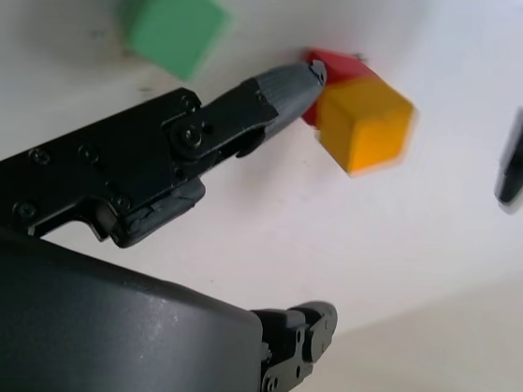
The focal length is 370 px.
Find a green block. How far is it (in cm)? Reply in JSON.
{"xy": [172, 33], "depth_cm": 21.3}
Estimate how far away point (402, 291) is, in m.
0.66
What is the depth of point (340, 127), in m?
0.26
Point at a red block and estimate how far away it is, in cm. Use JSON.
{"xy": [342, 67], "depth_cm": 28.1}
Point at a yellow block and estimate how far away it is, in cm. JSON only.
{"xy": [364, 117], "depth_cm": 24.6}
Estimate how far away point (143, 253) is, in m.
0.40
